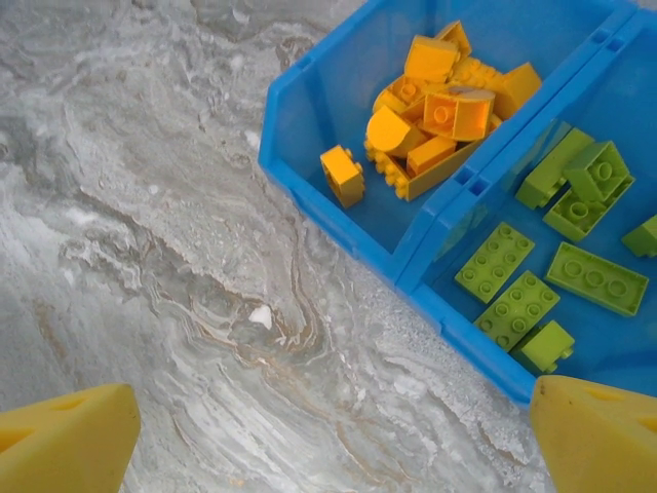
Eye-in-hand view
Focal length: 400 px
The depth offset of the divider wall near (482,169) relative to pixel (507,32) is -92 millimeters.
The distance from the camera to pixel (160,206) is 397 millimeters.
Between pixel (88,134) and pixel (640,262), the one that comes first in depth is pixel (640,262).
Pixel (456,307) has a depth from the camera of 318 millimeters.
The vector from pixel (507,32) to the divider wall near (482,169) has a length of 171 millimeters.
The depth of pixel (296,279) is 351 millimeters.
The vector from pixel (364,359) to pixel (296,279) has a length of 90 millimeters.
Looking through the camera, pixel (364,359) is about 319 millimeters away.
